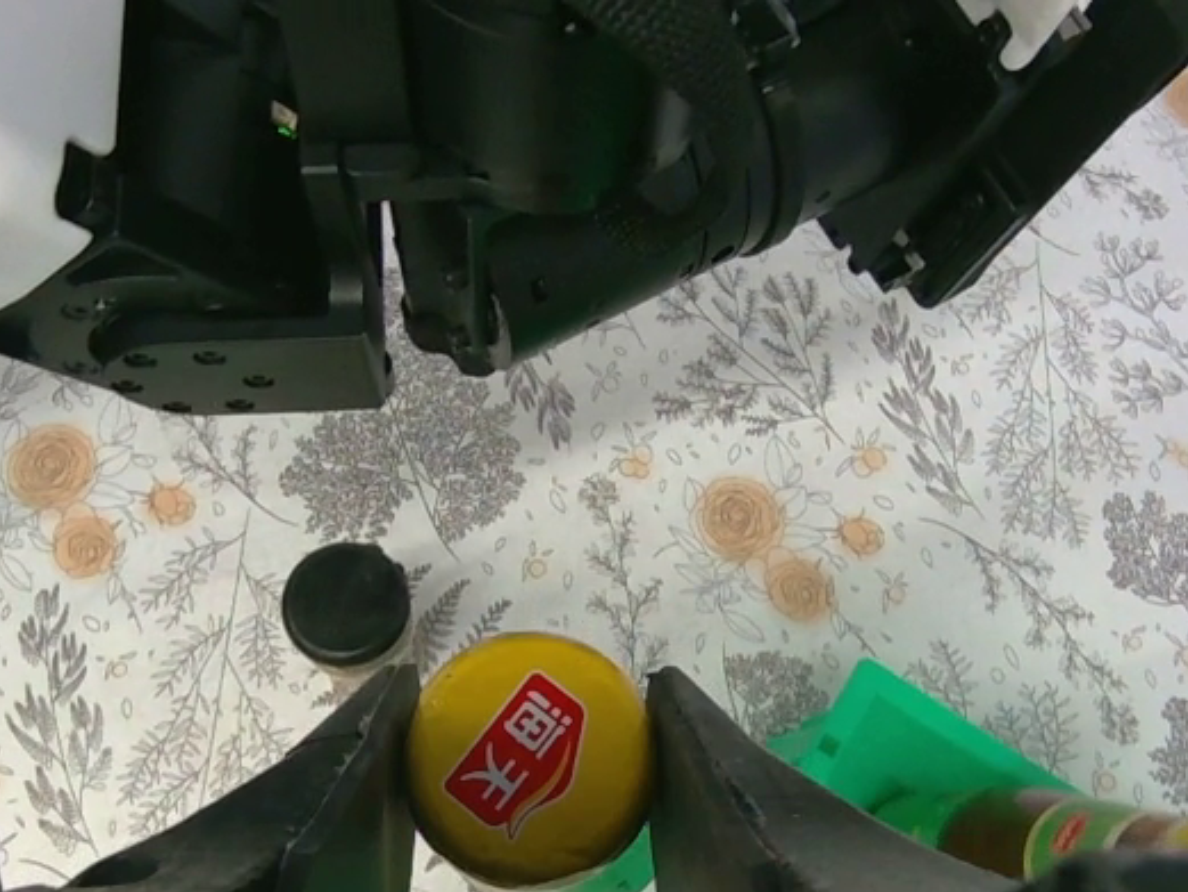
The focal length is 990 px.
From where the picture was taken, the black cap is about 31.3 centimetres away.
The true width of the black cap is 3.9 centimetres.
